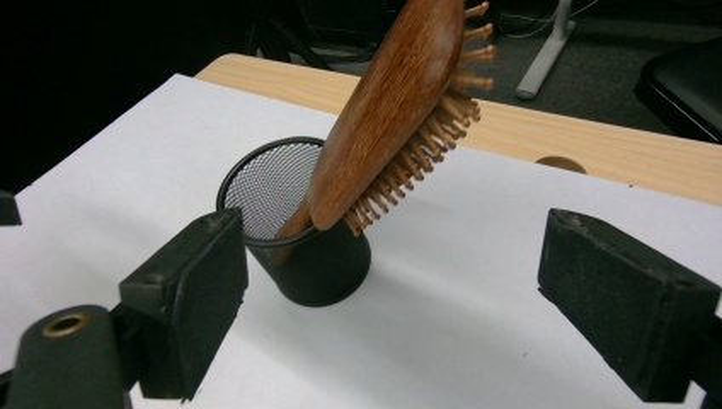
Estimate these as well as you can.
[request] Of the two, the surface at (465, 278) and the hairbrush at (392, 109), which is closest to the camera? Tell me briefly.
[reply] The closer one is the hairbrush at (392, 109).
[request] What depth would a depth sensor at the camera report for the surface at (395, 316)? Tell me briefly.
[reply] 272 millimeters or so.
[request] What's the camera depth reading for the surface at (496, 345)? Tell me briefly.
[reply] About 247 millimeters from the camera.
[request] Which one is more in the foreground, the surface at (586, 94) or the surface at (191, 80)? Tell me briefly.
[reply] The surface at (191, 80), by the look of it.
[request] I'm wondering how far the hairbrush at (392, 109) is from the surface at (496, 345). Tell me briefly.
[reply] It comes to 190 millimeters.
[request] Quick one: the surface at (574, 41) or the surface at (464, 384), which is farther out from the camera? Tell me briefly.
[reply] The surface at (574, 41) is farther.
